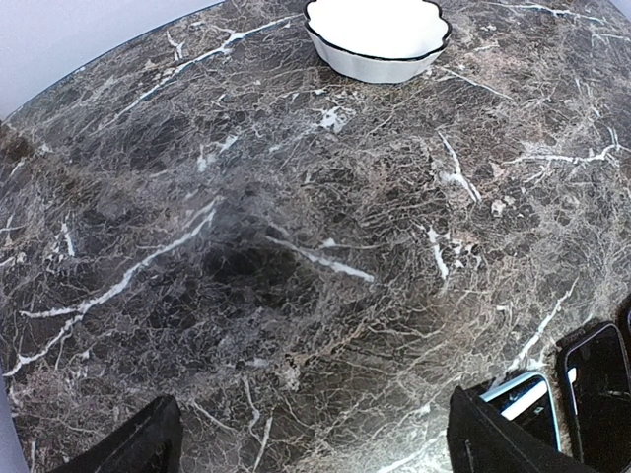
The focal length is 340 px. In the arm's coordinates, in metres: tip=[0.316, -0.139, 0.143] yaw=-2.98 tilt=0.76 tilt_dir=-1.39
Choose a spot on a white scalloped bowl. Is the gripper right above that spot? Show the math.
White scalloped bowl: at (378, 41)
Going straight down, the gripper lands at: (319, 381)
Error right in the picture ~ 0.069 m
Error up in the picture ~ 0.305 m
Picture right, in the arm's axes = (cos(yaw), sin(yaw)) = (cos(-2.98), sin(-2.98)) = (-0.987, -0.161)
Picture up, in the arm's axes = (-sin(yaw), cos(yaw)) = (0.161, -0.987)
Move = error right * picture right + error up * picture up = 0.069 * (-0.987, -0.161) + 0.305 * (0.161, -0.987) = (-0.019, -0.312) m
Target = tip + move = (0.316, -0.139) + (-0.019, -0.312) = (0.297, -0.451) m
Length of the move = sqrt((-0.019)**2 + (-0.312)**2) = 0.313 m
Lined up (within 0.02 m)? 0.313 >= 0.02, so no
